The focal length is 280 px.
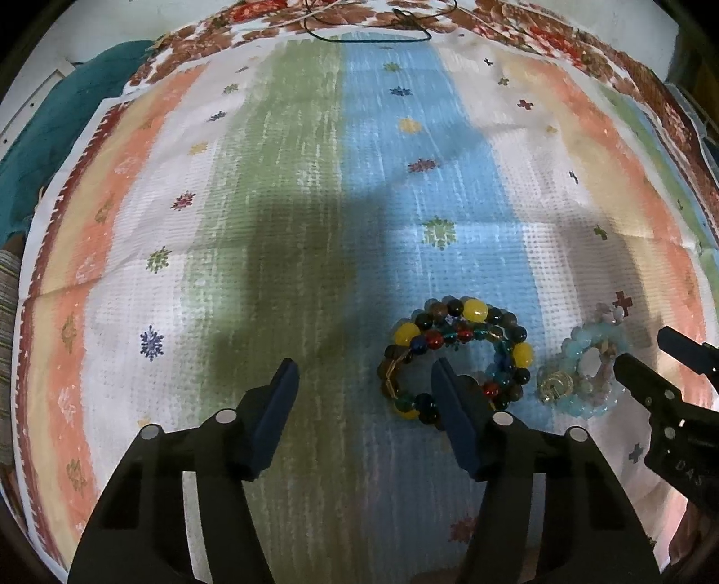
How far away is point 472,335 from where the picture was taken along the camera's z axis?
0.456 feet

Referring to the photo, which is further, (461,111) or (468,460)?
(461,111)

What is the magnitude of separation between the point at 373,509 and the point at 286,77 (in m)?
0.390

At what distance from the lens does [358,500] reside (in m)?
0.112

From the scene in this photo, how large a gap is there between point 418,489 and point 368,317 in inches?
3.80

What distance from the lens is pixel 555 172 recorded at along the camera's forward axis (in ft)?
0.573

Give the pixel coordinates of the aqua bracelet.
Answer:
(584,373)

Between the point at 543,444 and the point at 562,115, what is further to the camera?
the point at 562,115

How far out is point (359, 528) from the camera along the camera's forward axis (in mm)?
105

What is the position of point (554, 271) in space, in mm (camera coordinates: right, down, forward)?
(124, -16, 149)

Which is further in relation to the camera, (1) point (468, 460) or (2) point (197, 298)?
(2) point (197, 298)

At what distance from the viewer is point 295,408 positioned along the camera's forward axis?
0.130m

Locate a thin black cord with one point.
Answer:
(368, 41)

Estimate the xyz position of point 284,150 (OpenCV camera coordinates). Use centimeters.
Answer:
(-6.2, -11.4, 18.8)

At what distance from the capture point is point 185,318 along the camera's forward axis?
0.144 metres

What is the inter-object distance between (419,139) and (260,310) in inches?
6.74

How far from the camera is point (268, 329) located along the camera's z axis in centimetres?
14.4

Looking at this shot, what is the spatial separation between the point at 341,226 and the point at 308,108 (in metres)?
0.139

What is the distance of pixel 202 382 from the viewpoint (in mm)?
132

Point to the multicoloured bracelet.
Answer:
(454,359)
